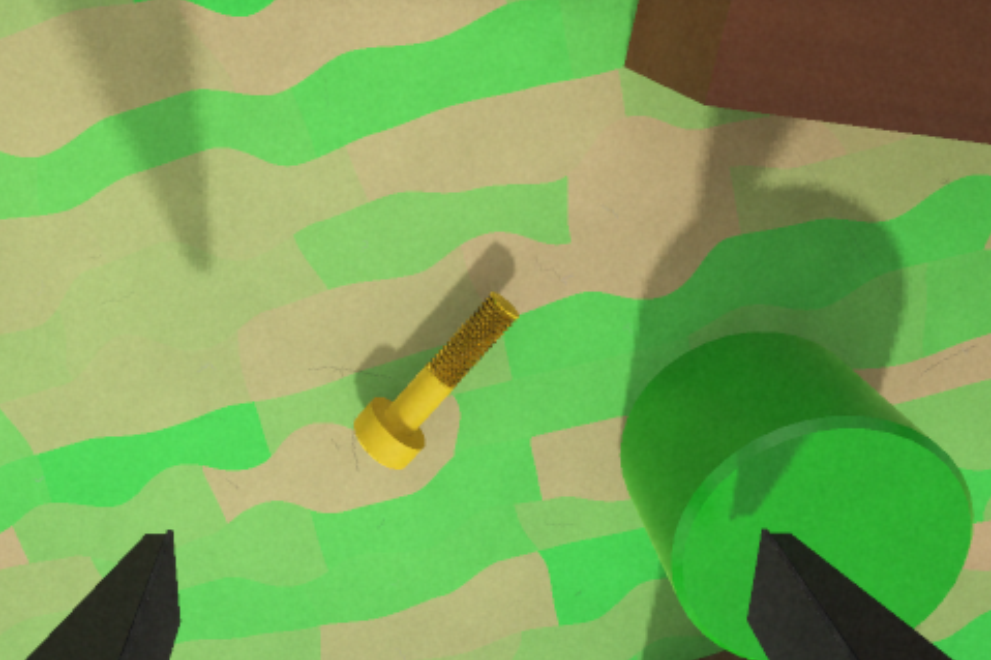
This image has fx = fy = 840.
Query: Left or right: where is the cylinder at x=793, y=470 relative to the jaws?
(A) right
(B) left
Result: A
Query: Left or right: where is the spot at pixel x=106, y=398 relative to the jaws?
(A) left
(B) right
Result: A
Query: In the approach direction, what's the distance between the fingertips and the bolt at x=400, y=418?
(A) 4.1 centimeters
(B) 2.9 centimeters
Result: B
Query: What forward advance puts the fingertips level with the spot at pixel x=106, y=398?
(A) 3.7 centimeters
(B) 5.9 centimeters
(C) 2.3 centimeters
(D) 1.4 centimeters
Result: A
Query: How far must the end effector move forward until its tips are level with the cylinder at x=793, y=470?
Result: 0.9 centimeters.
